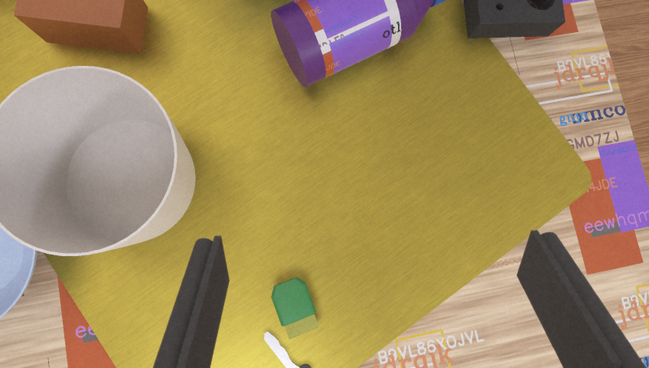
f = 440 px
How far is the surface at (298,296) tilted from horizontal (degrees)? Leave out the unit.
0
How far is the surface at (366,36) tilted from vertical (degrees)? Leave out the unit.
40
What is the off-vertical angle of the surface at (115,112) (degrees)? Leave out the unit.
6
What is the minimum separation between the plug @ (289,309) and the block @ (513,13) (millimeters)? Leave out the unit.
231
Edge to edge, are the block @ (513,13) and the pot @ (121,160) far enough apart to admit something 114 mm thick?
Yes.
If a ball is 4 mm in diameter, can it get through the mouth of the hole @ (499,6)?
Yes.
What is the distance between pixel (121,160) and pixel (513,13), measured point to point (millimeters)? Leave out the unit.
311
